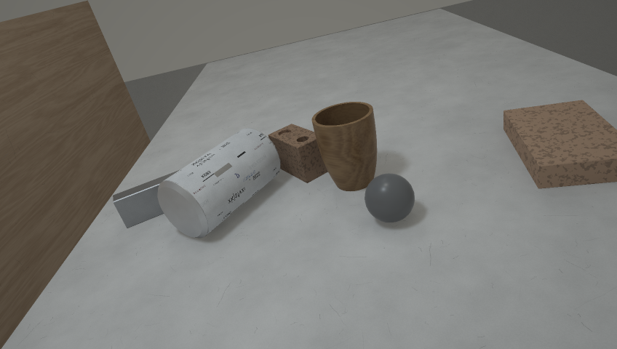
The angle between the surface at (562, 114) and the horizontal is 0°.
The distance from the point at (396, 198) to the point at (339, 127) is 8.6 centimetres.
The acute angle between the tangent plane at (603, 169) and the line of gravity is 0°.
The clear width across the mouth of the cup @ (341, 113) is 5.3 centimetres.
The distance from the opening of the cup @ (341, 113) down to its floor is 7.5 centimetres.
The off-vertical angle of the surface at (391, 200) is 27°.
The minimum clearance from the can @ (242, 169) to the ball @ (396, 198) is 12.0 centimetres.
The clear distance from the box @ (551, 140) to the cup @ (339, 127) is 13.6 centimetres.
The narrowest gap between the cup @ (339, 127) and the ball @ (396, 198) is 3.2 centimetres.
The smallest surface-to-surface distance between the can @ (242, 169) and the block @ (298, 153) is 1.0 centimetres.
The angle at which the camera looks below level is 28°.
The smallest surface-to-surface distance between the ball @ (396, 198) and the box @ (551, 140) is 10.7 centimetres.
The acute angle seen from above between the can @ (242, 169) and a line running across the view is 56°.
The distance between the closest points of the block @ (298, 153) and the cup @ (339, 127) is 1.2 centimetres.
